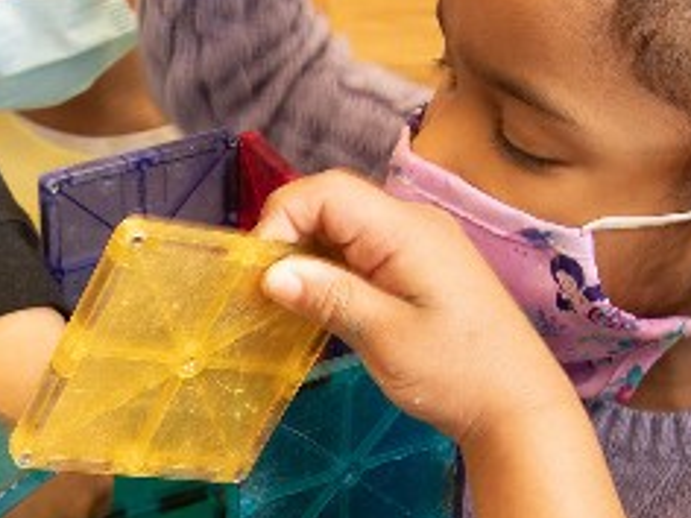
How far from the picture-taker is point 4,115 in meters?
1.34

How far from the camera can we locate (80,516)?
861mm

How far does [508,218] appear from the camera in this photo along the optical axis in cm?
81

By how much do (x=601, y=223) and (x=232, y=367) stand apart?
23 centimetres

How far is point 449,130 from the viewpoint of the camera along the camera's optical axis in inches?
32.6

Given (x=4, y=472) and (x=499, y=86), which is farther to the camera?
(x=499, y=86)

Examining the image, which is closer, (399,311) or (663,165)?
(399,311)

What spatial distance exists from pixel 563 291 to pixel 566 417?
162 mm

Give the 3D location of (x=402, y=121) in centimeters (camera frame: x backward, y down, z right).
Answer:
(-110, -9, 4)

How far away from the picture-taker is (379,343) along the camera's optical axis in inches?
25.6

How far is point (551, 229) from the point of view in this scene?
802 mm

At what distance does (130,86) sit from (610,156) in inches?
25.1

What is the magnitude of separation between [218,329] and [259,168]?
0.95ft

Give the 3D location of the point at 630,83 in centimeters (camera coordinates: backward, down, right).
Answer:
(-76, -8, 12)

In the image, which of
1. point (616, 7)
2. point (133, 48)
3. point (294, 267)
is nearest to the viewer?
point (294, 267)

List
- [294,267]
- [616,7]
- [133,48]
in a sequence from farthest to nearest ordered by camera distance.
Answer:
[133,48]
[616,7]
[294,267]

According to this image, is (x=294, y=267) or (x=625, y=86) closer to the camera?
(x=294, y=267)

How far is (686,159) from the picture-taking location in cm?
79

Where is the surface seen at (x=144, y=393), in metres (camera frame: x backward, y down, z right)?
(-0.63, 0.05, -0.08)

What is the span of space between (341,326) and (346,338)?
12mm

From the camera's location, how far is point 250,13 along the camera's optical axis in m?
1.09

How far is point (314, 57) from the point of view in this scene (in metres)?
1.13

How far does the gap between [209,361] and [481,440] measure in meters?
0.11
